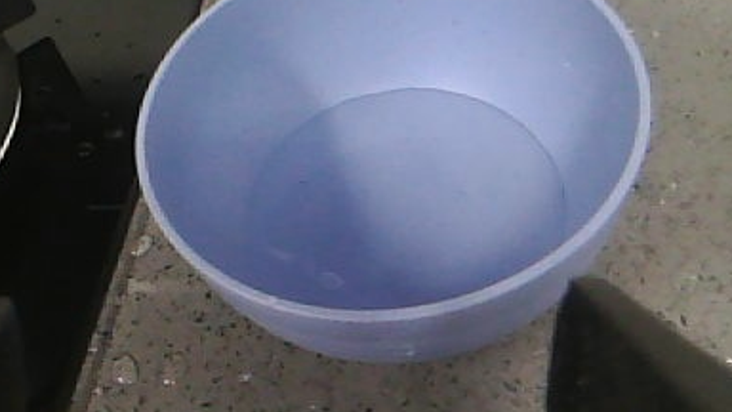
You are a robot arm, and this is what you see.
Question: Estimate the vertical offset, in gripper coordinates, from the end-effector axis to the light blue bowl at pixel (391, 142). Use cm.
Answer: Down 6.0 centimeters

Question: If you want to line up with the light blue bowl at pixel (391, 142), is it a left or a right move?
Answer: Right

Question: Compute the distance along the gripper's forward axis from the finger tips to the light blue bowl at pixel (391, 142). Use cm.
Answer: 20.8 centimeters

